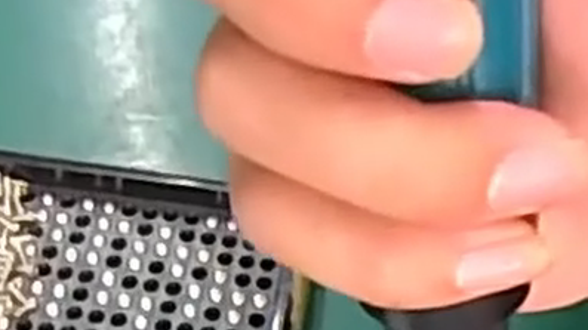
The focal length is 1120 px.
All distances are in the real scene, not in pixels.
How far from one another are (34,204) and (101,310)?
4.2 cm

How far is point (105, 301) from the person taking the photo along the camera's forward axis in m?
0.303

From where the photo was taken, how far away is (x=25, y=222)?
319 millimetres

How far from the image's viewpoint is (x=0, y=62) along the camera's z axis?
1.239 feet

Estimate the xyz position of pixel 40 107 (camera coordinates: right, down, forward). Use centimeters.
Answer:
(-8.2, -1.9, 36.3)

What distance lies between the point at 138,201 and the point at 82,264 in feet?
0.085

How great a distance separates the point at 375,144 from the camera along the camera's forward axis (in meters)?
0.149

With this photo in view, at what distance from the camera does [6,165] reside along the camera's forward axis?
0.326 metres

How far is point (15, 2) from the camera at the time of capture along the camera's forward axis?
398 mm

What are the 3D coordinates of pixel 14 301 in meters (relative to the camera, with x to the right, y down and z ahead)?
(-0.075, 0.037, 0.301)

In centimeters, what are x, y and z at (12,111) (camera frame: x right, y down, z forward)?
(-9.0, -1.7, 36.1)

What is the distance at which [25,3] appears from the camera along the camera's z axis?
39.8 cm

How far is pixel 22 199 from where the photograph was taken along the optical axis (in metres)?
0.324

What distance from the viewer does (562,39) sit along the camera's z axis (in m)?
0.165
